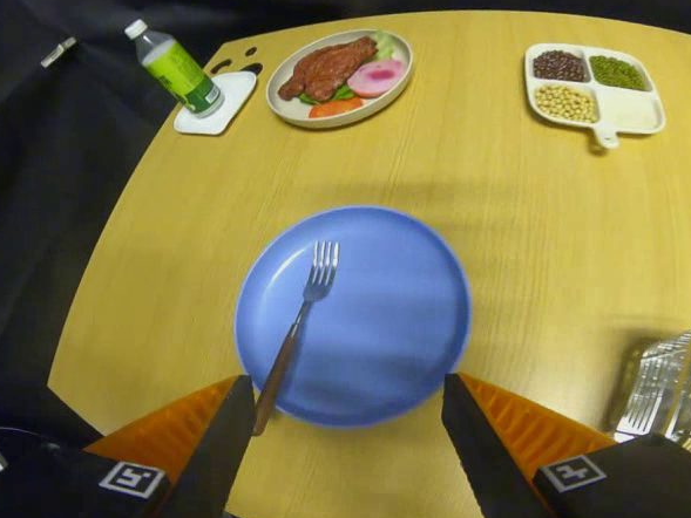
the fork at column 296, row 334 depth (from camera): 309mm
pixel column 291, row 25 depth (from camera): 593mm
pixel column 440, row 24 depth (from camera): 478mm
